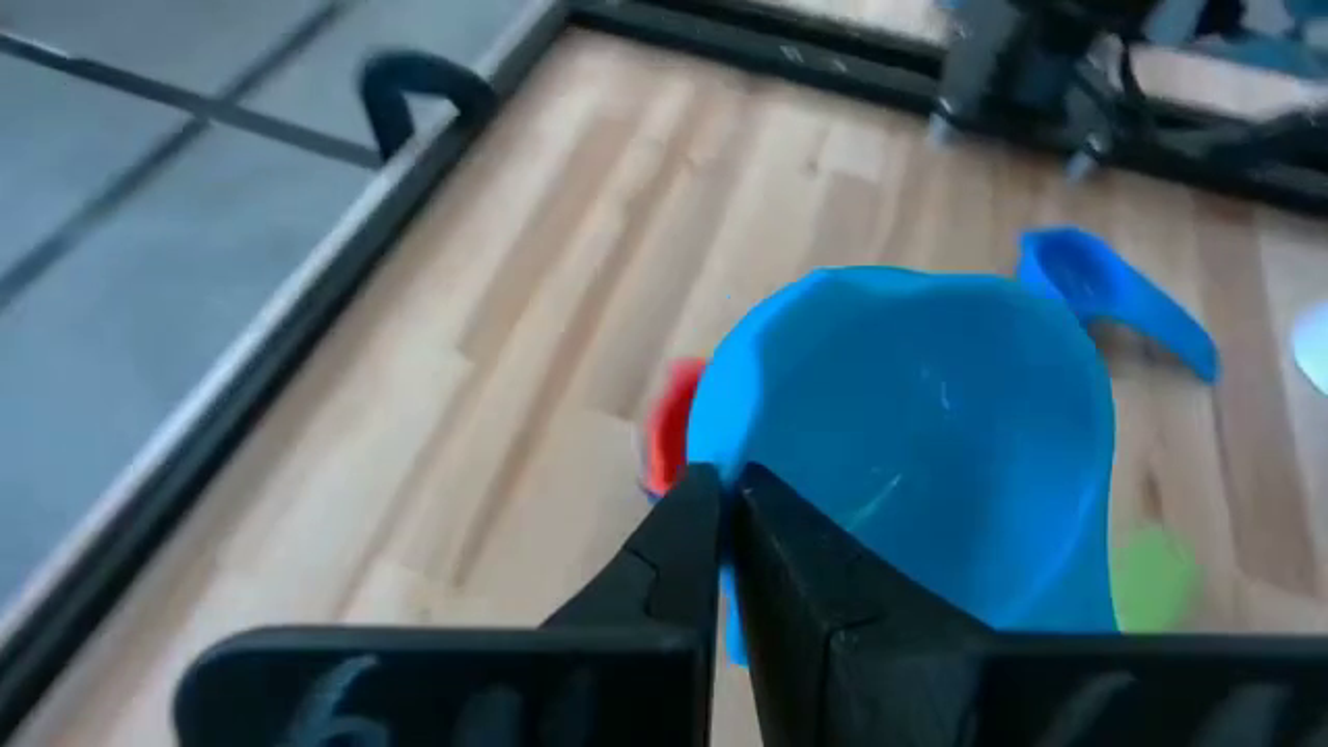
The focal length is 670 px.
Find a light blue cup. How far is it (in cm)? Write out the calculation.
Location: (905, 384)
Endpoints: (747, 314), (1107, 508)
Span in pixels = √((1107 - 747)² + (508 - 314)²) = 409 px
Physical span ≈ 7.6 cm
Depth = focal length × physical span / span in pixels = 670 × 7.6 / 409 = 12.4 cm
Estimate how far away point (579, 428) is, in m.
0.364
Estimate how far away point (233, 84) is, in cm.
187.3
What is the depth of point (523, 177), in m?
0.466
